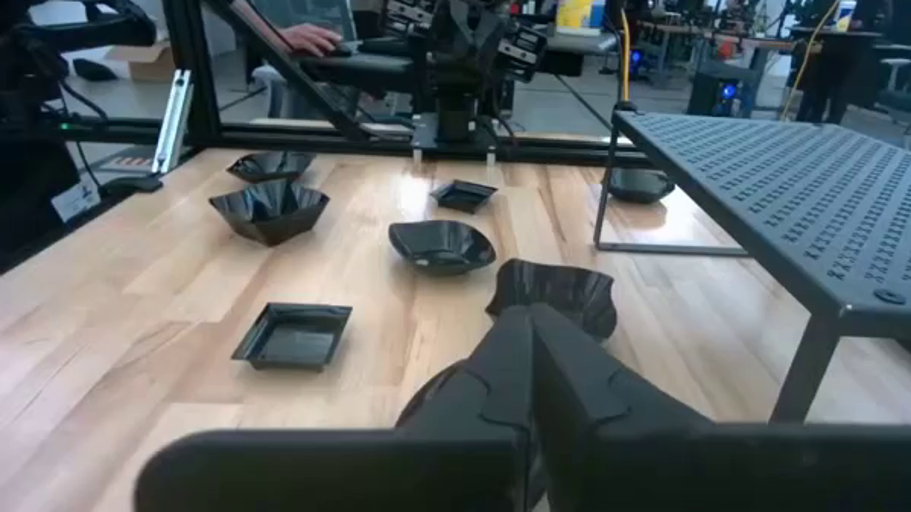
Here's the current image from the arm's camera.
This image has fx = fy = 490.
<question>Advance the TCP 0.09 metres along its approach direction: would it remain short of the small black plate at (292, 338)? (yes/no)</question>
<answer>Yes.</answer>
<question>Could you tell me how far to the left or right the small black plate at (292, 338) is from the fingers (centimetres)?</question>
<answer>Left by 14.1 centimetres.</answer>
